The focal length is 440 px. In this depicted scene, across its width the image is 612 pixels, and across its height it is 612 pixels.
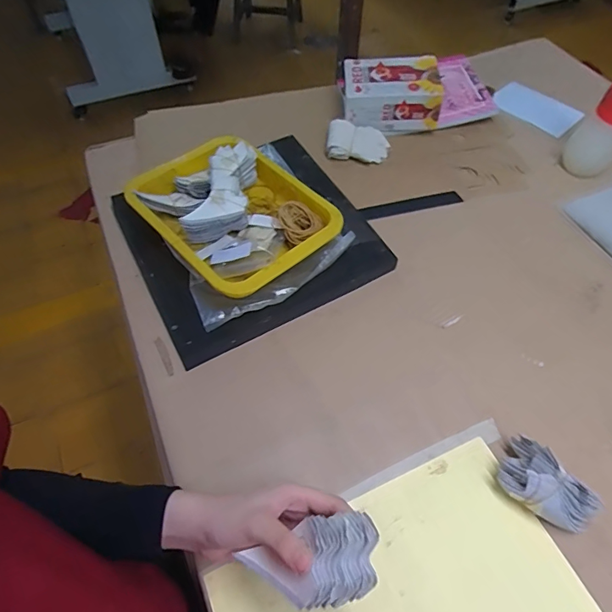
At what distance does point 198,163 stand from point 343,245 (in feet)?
0.79

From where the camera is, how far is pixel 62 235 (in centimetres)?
150.7

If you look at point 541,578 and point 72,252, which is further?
point 72,252

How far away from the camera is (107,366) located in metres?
1.26

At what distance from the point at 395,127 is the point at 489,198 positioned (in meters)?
0.19

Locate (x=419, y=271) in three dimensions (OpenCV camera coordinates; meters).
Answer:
(0.154, -0.047, 0.601)

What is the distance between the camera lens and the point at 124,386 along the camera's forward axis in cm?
123.2

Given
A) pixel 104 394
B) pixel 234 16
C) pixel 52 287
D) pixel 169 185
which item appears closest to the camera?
pixel 169 185

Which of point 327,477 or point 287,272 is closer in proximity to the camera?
point 327,477

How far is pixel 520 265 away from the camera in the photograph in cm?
61.1

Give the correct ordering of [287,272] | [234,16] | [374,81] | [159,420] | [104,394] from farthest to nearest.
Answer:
[234,16] > [104,394] > [374,81] > [287,272] > [159,420]

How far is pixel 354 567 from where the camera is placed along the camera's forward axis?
1.047 feet

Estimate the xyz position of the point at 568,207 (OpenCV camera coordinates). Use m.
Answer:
(0.393, -0.147, 0.662)

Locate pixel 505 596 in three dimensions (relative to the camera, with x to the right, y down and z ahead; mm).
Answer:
(181, 263, 401)

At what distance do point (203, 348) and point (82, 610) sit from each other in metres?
0.29

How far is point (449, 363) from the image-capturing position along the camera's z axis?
0.53 m

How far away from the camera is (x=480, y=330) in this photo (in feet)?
1.83

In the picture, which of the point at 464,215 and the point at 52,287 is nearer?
the point at 464,215

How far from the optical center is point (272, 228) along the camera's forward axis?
1.901 feet

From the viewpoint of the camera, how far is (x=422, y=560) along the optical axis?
41.6cm

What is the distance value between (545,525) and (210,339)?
0.40 metres

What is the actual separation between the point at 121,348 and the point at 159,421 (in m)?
0.87

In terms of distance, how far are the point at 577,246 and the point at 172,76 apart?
5.006 feet
